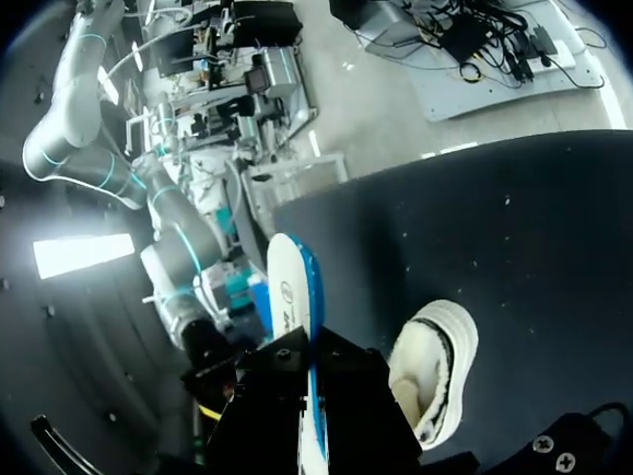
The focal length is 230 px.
Distance from the surface at (450, 185) to the surface at (171, 304)? Measure in centimetres.

46.4 cm

Give the 3D distance separating the surface at (440, 201) and the surface at (175, 308). Measure in centimetres.

43.8 cm

For the surface at (175, 308) and the surface at (167, 73), which is farther from the camera?

The surface at (167, 73)

I want the one farther from the camera, the surface at (440, 201) or the surface at (171, 304).

The surface at (171, 304)

Please compare the surface at (450, 185) and the surface at (283, 137) and say which is nearer to the camera.

The surface at (450, 185)

